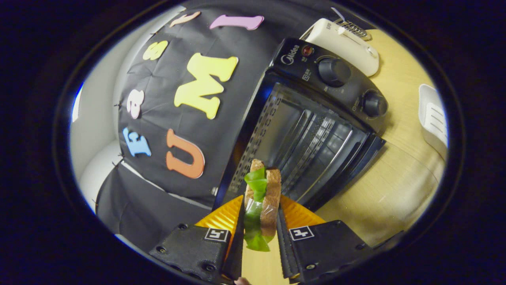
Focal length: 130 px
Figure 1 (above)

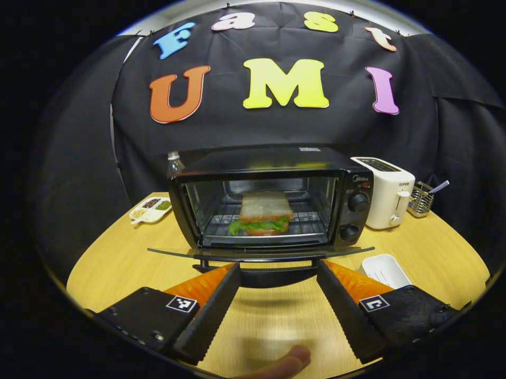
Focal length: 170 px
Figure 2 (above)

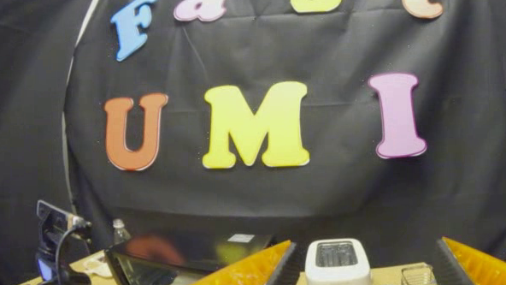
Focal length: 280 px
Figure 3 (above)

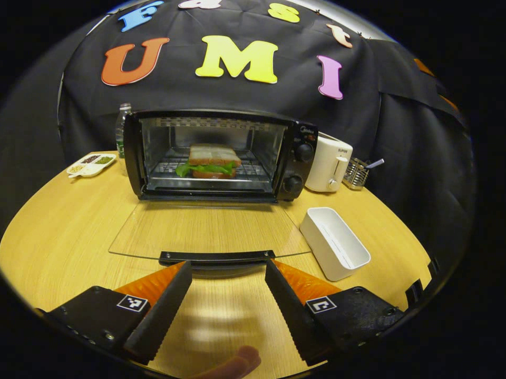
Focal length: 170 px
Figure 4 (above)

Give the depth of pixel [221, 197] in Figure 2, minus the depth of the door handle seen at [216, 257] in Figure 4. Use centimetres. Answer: 25.1 centimetres
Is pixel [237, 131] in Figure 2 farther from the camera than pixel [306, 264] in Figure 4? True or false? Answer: true
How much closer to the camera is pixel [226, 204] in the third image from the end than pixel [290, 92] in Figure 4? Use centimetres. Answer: 15.3 centimetres
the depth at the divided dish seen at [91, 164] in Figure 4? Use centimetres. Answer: 32.5 centimetres
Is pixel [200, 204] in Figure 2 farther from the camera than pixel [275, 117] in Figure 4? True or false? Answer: true
